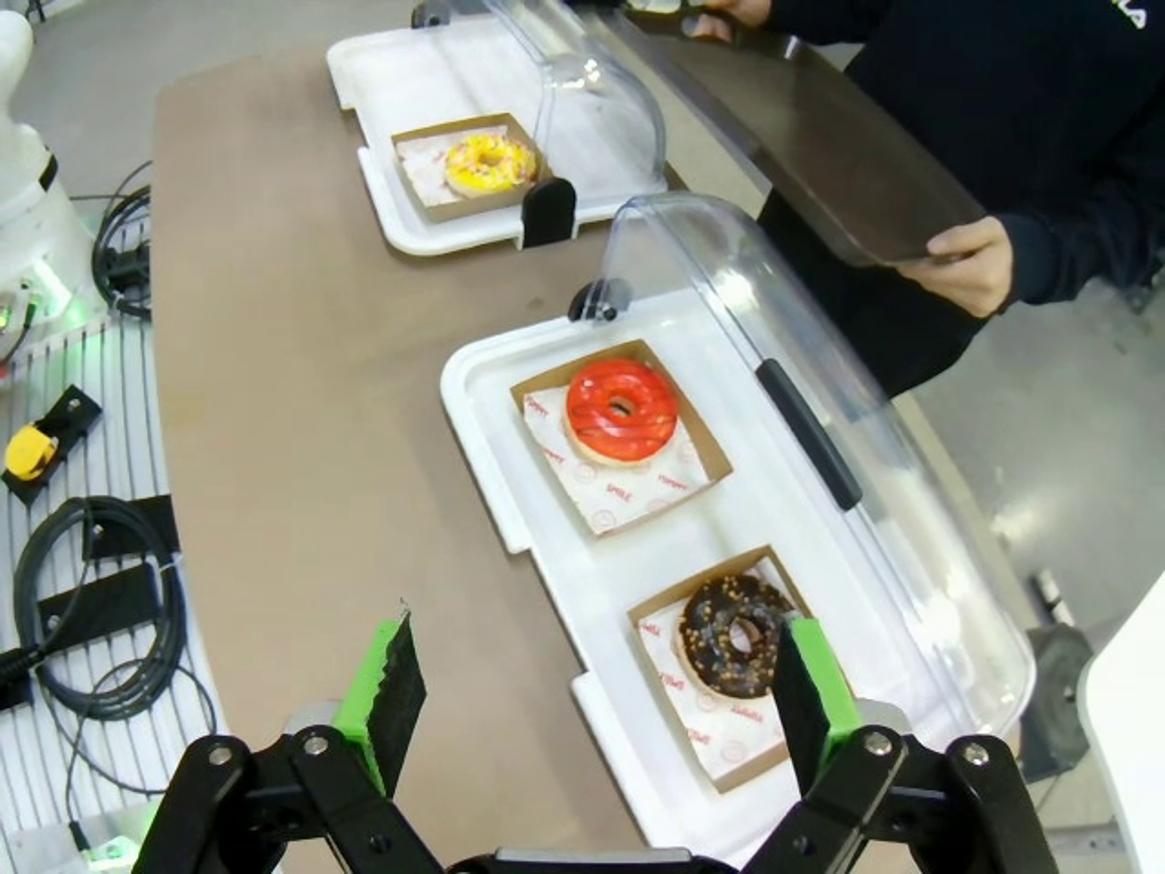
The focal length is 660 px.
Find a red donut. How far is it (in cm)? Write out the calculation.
Location: (621, 405)
Opposite edges: (567, 411), (678, 411)
Apparent size = 678 - 567 = 111 px
True size ~ 8.9 cm
Depth = focal length * true size / apparent size = 660 * 8.9 / 111 = 52.9 cm
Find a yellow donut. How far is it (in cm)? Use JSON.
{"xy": [486, 162], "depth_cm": 64.5}
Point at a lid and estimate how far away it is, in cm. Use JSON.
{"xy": [678, 244], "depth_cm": 41.0}
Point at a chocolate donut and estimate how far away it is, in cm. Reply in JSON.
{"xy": [741, 601], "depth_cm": 45.7}
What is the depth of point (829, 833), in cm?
6.9
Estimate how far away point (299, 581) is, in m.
0.451
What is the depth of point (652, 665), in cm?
44.2
